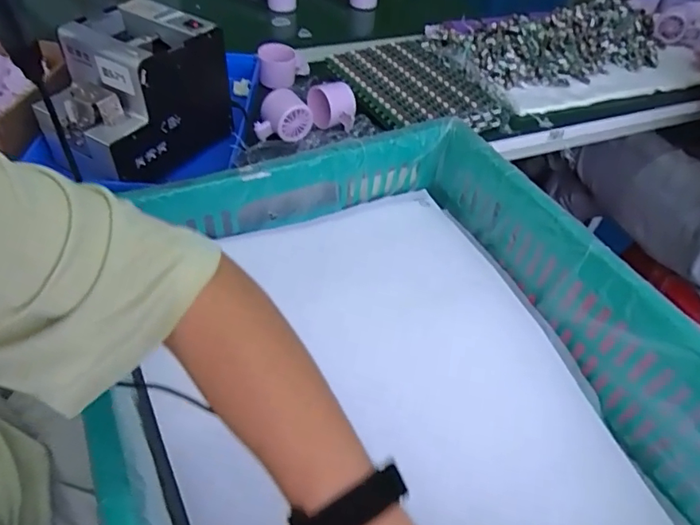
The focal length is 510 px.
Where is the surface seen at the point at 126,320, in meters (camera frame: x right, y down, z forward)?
(-0.125, 0.033, 0.285)

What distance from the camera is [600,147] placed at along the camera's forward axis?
36.34 inches

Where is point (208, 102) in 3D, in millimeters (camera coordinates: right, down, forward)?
(-169, -192, 610)

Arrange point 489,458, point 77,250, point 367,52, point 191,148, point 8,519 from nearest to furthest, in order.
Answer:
point 77,250 → point 8,519 → point 489,458 → point 191,148 → point 367,52

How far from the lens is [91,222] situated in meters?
0.27

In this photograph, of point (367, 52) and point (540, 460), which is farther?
point (367, 52)

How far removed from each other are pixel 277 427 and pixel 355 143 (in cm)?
39.0

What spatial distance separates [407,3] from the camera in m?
1.44

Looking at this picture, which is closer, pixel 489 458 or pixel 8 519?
pixel 8 519

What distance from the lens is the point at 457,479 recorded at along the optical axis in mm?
512

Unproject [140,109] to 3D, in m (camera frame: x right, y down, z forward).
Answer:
(-0.220, -0.161, 0.535)

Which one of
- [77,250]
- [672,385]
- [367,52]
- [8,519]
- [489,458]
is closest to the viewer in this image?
[77,250]

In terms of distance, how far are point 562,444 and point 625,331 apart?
0.13 m

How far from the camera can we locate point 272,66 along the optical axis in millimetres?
754

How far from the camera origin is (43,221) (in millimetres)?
255

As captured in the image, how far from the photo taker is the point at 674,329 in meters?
0.44

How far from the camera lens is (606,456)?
0.49 m

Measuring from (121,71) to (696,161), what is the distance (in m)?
0.93

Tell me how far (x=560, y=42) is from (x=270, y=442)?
842mm

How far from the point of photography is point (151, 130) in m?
0.56

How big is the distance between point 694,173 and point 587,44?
0.29 m

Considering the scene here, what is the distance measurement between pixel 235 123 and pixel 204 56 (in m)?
0.11

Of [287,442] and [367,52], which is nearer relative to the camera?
[287,442]
